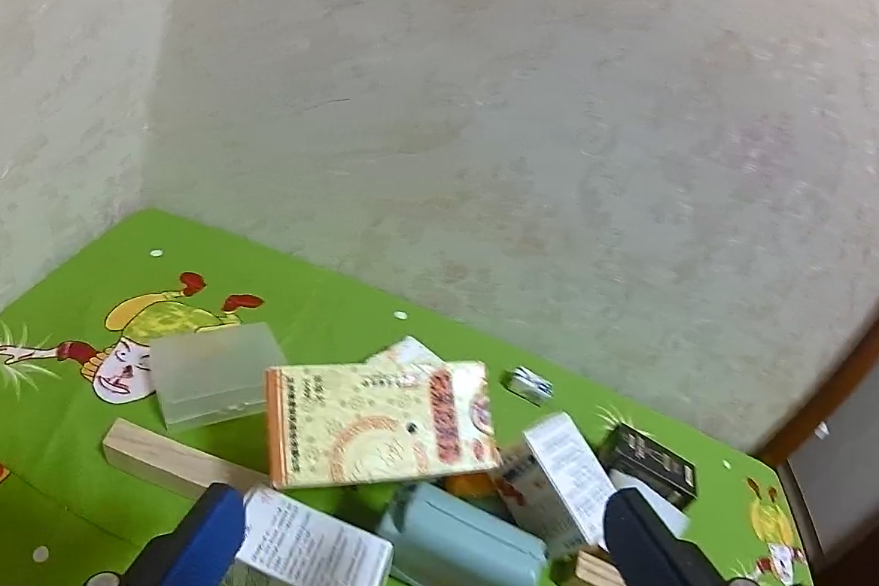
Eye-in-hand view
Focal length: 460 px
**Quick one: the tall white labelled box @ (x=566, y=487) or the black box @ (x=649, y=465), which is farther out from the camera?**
The black box.

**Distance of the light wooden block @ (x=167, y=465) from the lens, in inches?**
About 7.7 in.

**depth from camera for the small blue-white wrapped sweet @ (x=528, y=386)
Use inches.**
About 14.3 in.

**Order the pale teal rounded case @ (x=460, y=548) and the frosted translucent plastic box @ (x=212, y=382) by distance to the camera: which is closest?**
The pale teal rounded case.

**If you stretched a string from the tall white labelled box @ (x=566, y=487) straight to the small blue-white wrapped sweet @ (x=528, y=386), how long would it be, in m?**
About 0.157 m.

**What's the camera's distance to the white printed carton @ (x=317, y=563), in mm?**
About 172 mm.

